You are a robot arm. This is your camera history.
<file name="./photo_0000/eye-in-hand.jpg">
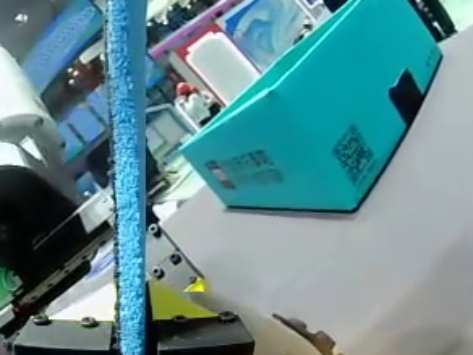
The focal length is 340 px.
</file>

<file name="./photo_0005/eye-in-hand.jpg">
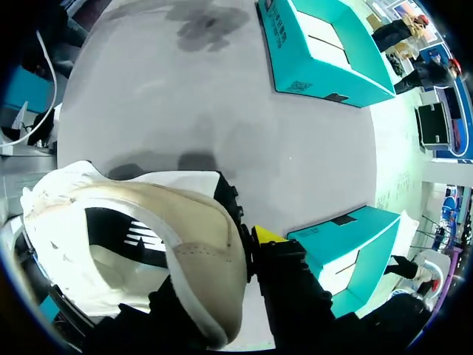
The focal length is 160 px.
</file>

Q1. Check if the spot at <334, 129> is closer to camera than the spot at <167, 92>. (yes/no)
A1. no

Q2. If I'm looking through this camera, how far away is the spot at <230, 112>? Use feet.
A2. 0.9 ft

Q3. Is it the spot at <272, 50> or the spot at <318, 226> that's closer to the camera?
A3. the spot at <272, 50>

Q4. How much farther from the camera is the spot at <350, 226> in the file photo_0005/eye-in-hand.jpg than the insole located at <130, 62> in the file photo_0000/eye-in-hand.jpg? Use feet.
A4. 0.7 ft

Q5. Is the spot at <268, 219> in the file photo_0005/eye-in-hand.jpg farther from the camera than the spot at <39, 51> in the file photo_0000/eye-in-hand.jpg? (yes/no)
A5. no

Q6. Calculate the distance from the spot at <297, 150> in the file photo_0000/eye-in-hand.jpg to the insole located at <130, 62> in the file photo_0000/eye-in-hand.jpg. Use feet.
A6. 0.9 ft

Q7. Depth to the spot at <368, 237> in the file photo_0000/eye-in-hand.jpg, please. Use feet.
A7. 0.9 ft

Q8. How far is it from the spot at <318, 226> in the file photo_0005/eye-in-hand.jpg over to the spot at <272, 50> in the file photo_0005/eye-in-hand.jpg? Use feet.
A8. 1.4 ft

